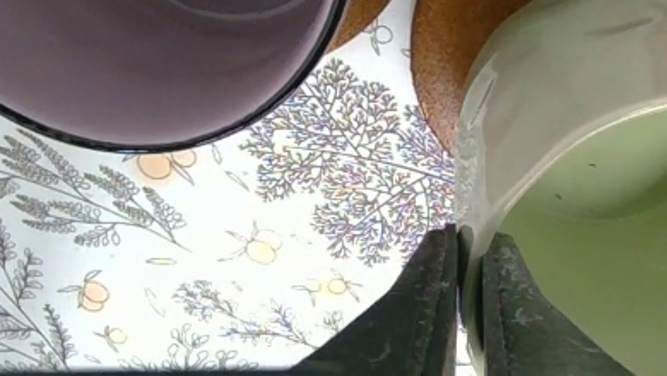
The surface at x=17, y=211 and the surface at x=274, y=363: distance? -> 107 mm
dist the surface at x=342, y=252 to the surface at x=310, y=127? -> 49 mm
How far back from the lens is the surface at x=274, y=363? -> 300 mm
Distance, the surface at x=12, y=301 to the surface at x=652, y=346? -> 236 mm
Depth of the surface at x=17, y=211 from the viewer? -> 286 mm
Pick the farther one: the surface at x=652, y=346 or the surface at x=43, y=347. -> the surface at x=43, y=347
